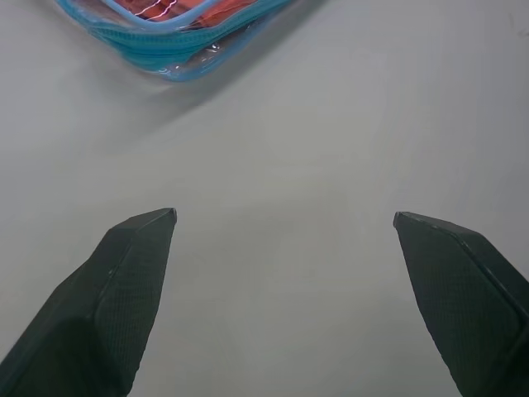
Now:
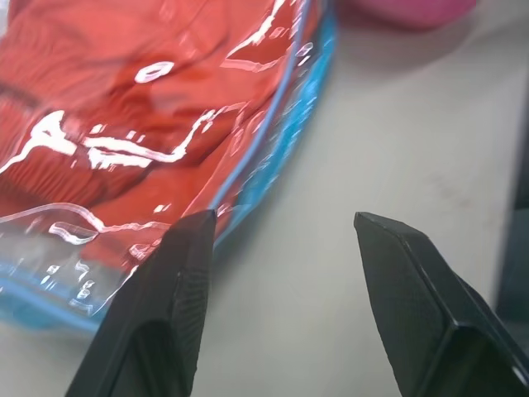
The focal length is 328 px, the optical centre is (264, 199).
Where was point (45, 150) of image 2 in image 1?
out of view
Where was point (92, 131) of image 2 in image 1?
out of view
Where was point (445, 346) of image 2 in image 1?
on the gripper
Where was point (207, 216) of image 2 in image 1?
on the gripper
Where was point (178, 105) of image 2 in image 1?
out of view
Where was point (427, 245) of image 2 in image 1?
on the gripper
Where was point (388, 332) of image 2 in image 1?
on the gripper
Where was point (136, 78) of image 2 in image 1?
out of view
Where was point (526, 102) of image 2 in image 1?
out of view
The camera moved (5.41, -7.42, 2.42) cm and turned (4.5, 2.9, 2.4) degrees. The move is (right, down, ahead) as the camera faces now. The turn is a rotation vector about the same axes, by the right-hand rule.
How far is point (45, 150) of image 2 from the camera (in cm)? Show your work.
In image 1: out of view, so can't triangulate
Depth by eye ≈ 14.3 cm
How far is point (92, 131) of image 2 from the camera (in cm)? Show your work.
In image 1: out of view, so can't triangulate
Depth by eye ≈ 15.0 cm
